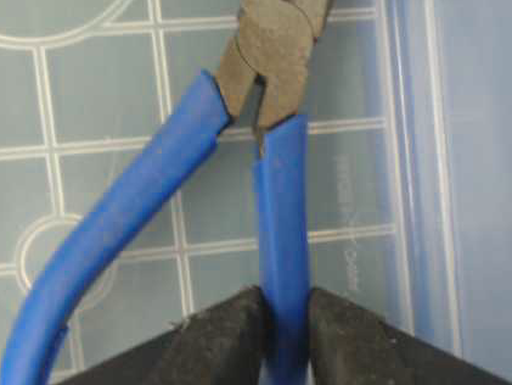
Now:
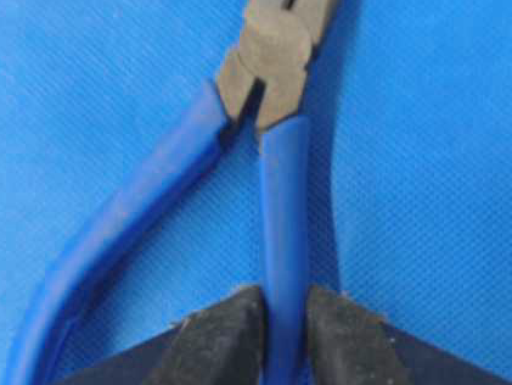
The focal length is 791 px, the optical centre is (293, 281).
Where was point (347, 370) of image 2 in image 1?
on the gripper
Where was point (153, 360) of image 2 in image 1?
on the gripper
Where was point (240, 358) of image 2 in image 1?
on the gripper
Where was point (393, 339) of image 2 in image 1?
on the gripper
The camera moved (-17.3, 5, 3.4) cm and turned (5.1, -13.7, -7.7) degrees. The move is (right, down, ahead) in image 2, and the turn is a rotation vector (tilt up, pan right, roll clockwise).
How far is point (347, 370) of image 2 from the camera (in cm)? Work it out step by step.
Same point in image 1: it moves with the camera, so can't triangulate
Depth by eye ≈ 10.3 cm
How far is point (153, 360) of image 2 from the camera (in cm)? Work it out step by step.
Same point in image 1: it moves with the camera, so can't triangulate
Depth by eye ≈ 10.5 cm
